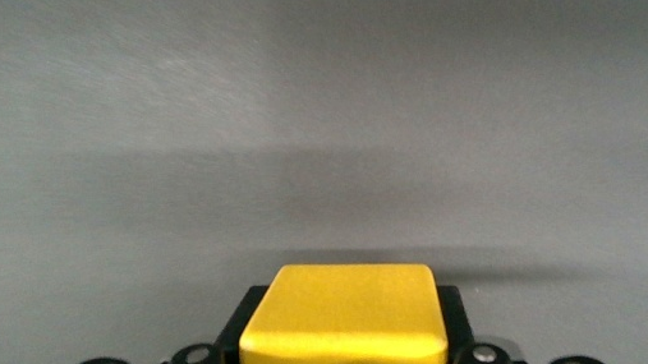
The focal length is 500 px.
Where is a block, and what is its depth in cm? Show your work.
Location: (345, 348)
Opposite edges: (240, 356), (447, 356)
Span in pixels = 447 - 240 = 207 px
Physical span: about 4.9 cm
Depth = focal length * physical span / span in pixels = 500 * 4.9 / 207 = 11.8 cm
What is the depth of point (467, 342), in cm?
12.4
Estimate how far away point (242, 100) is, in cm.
20.4
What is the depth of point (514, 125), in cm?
20.2
